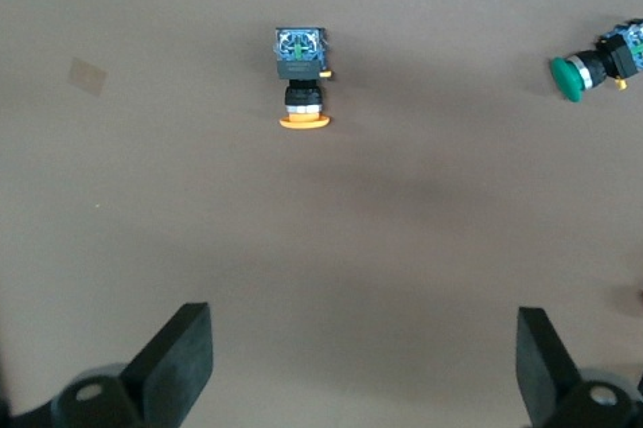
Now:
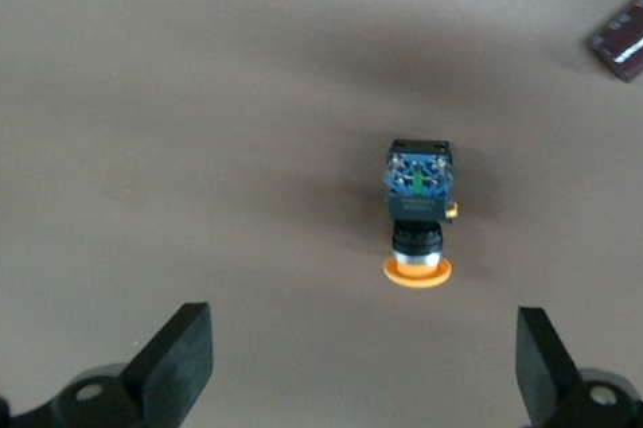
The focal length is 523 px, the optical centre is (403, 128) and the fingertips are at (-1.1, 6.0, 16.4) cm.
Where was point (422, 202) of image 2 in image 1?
[301, 65]
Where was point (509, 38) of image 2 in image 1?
out of view
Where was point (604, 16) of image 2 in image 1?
out of view
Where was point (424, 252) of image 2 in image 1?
[306, 103]
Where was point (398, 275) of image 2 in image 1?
[289, 122]
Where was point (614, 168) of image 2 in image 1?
[440, 41]
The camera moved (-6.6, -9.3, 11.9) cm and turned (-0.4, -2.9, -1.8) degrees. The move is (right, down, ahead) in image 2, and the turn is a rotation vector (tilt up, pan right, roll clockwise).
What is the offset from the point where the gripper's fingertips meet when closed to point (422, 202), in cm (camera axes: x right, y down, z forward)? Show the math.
Same point in image 1: (301, 65)
Lens distortion: small
Corrected for the turn = (301, 65) rotated by (0.4, 2.9, 1.8) degrees = (330, 59)
Shift in y = 59 - 202 = -143 px
Pixels from centre = 59 - 128 = -69 px
Depth = (focal length * move down - pixels from centre * move ahead) / shift = (523 * (-9.3) - (-69) * 11.9) / (-143) = (-4863.9 - (-821.1)) / (-143) = -4042.8 / (-143) = 28.3 cm
Right of the camera = (x - centre x) * depth / focal length = (422 - 403) * 28.3 / 523 = 1.0 cm
Down from the camera = (y - centre y) * depth / focal length = (202 - 128) * 28.3 / 523 = 4.0 cm
Offset = (right, down, depth) - fingertips = (1.0, 4.0, 28.3) - (-1.1, 6.0, 16.4) = (2.1, -2.0, 11.9) cm
Between the fingers? no
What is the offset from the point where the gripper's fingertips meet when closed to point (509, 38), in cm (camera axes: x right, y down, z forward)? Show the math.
Same point in image 1: out of view, so can't triangulate
Estimated depth: about 28.3 cm
Right of the camera = (x - centre x) * depth / focal length = (509 - 403) * 28.3 / 523 = 5.7 cm
Down from the camera = (y - centre y) * depth / focal length = (38 - 128) * 28.3 / 523 = -4.9 cm
Offset = (right, down, depth) - fingertips = (5.7, -4.9, 28.3) - (-1.1, 6.0, 16.4) = (6.8, -10.9, 11.9) cm
Between the fingers? no
